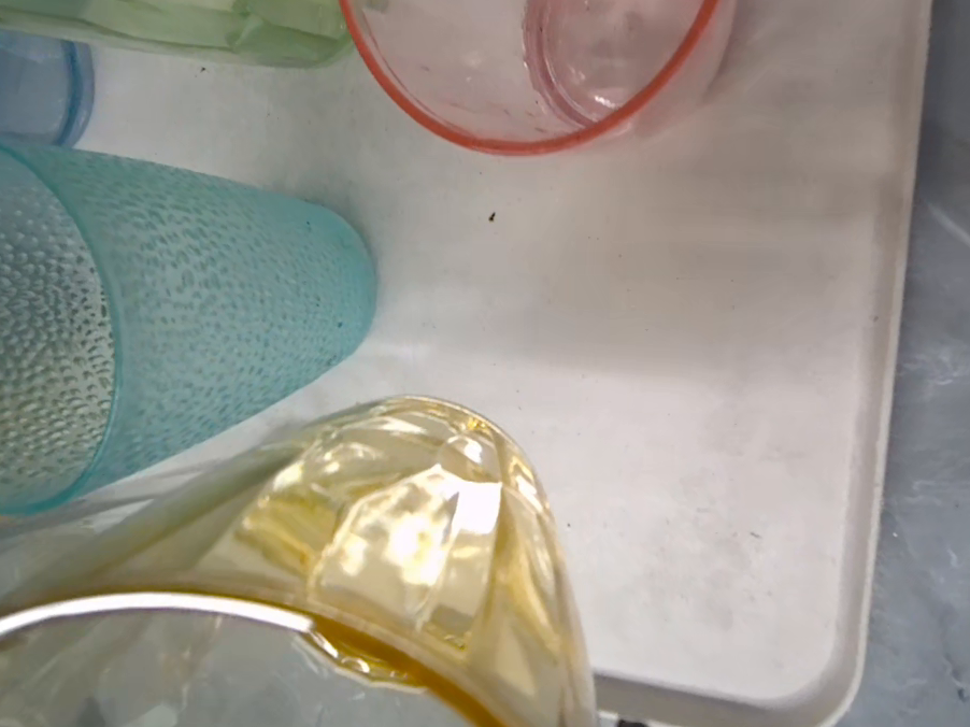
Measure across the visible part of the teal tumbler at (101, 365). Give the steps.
Real size ≈ 7.4 cm
Opposite edges: (82, 493), (133, 160)
Size in the image = √((133 − 82)² + (493 − 160)²) = 337 px
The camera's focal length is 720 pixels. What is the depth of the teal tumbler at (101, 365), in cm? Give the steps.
Depth = focal length × real size / size in the image = 720 × 7.4 / 337 = 15.8 cm
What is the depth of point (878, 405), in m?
0.217
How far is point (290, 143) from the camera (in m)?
0.263
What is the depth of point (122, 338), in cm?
15.1
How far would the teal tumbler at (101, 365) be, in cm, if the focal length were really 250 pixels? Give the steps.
Depth = focal length × real size / size in the image = 250 × 7.4 / 337 = 5.5 cm
